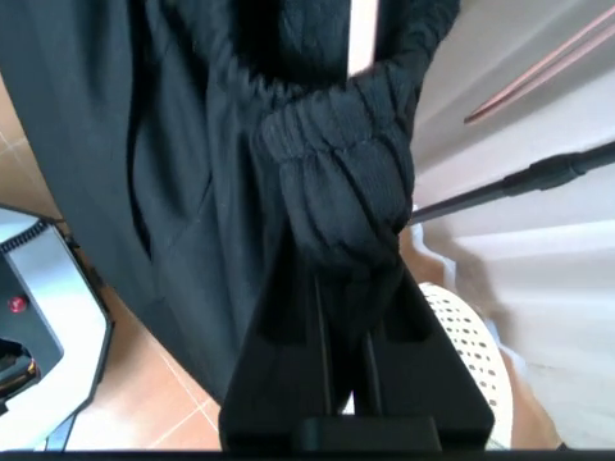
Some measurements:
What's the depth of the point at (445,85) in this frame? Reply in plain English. The camera sees the point at (445,85) at a depth of 35.2 inches.
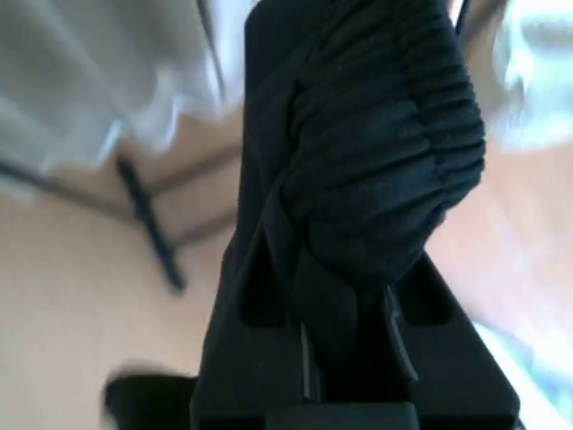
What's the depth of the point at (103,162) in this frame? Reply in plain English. The camera sees the point at (103,162) at a depth of 49.6 inches.
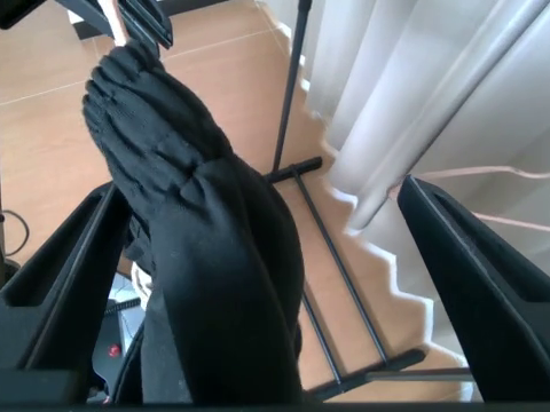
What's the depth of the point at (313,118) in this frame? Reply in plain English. The camera sees the point at (313,118) at a depth of 64.0 inches.
